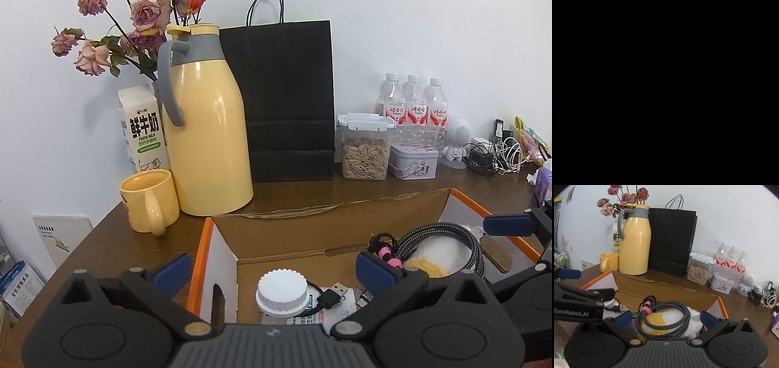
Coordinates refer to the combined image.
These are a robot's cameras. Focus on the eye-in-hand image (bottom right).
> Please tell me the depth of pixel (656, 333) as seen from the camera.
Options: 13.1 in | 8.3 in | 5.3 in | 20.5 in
5.3 in
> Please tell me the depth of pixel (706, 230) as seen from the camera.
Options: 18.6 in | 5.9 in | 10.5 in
18.6 in
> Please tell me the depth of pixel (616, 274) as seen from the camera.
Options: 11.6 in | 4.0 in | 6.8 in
11.6 in
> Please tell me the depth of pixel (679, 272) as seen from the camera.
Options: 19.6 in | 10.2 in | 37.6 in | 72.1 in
19.6 in
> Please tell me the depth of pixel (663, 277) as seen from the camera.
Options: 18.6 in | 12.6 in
18.6 in
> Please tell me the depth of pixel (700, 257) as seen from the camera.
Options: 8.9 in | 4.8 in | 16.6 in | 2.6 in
16.6 in
